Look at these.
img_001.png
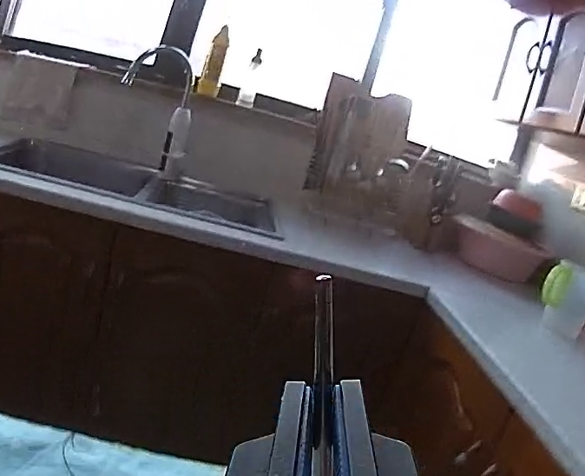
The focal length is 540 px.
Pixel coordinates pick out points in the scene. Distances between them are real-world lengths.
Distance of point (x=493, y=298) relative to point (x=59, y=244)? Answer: about 1.03 m
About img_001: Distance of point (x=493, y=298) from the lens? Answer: about 1.27 m
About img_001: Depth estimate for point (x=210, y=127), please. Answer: about 1.62 m
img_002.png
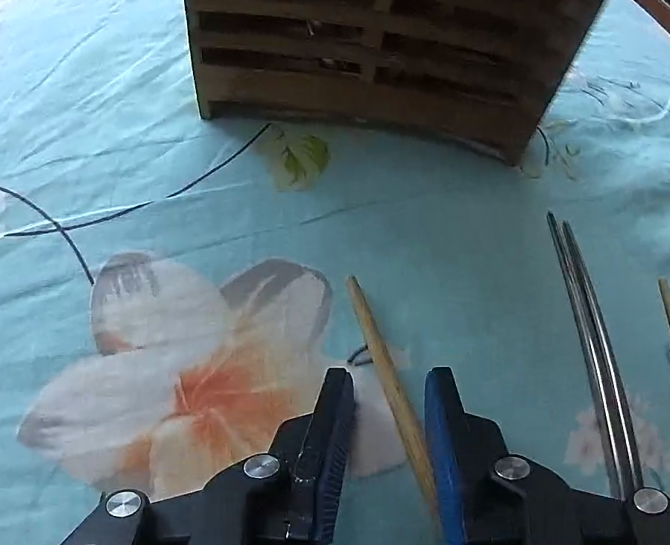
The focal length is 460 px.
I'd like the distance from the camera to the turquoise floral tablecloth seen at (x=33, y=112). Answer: about 0.18 m
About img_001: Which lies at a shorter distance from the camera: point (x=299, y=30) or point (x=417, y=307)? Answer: point (x=417, y=307)
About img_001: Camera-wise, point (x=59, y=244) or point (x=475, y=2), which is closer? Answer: point (x=59, y=244)
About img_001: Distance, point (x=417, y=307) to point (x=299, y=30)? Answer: about 1.05 m
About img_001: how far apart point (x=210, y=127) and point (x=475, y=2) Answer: about 1.07 m
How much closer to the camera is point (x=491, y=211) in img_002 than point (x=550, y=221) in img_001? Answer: 1.48 m
